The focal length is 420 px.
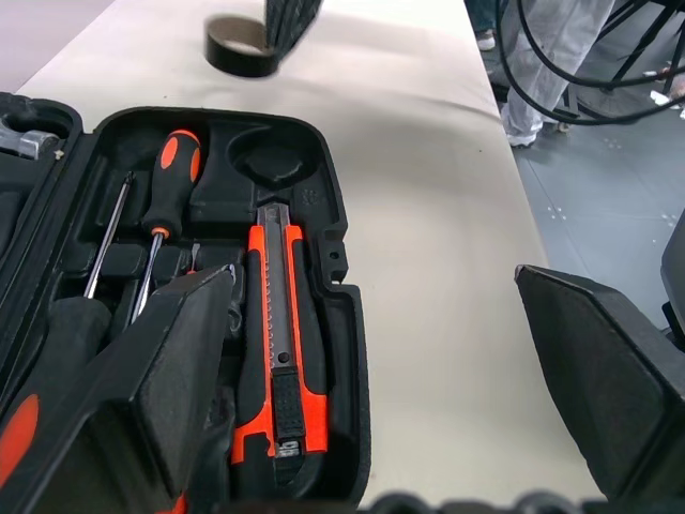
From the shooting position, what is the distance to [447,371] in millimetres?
207

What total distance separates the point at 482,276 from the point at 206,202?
16.2cm

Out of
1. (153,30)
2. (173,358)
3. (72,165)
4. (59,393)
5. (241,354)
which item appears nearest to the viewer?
(173,358)

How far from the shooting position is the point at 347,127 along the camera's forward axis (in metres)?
0.33

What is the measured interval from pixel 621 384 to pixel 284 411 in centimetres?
12.7

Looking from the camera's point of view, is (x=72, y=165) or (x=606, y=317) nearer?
(x=606, y=317)

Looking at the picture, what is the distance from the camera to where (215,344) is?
0.300ft

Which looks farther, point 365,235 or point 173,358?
point 365,235

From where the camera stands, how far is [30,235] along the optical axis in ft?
0.63

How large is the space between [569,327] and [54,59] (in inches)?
16.06

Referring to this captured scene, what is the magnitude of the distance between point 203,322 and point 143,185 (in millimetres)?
182

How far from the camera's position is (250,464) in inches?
6.19

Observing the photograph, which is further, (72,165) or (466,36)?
(466,36)

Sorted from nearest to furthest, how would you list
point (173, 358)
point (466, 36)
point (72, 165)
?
1. point (173, 358)
2. point (72, 165)
3. point (466, 36)

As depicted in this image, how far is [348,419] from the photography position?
16.6cm

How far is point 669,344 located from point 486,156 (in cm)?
28.7

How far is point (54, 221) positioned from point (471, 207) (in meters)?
0.24

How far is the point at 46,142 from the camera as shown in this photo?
9.57 inches

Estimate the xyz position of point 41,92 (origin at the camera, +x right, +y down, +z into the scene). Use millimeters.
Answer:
(-216, -120, 302)

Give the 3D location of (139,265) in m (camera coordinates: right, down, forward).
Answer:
(-0.094, 0.002, 0.197)

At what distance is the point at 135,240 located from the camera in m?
0.22

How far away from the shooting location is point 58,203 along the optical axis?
0.681ft

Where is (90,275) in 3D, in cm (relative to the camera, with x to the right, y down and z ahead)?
(-11.4, 0.7, 19.1)
